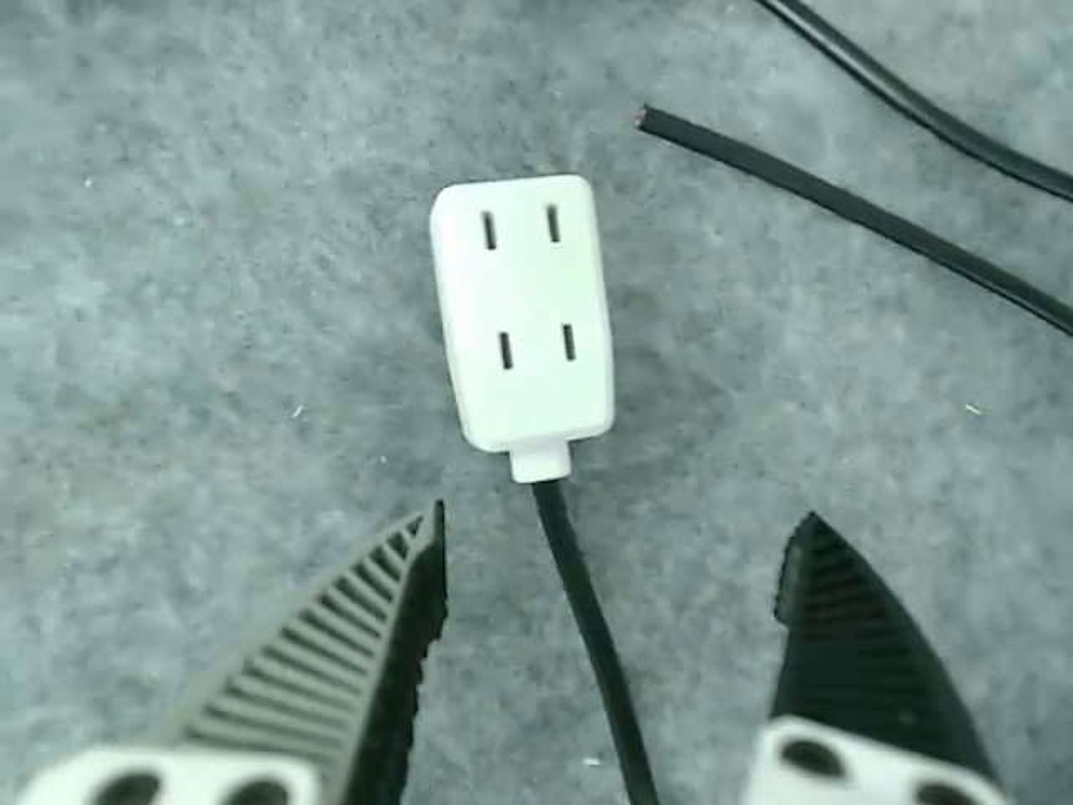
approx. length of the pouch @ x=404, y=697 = not found
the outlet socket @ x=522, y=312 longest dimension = 5.7 centimetres
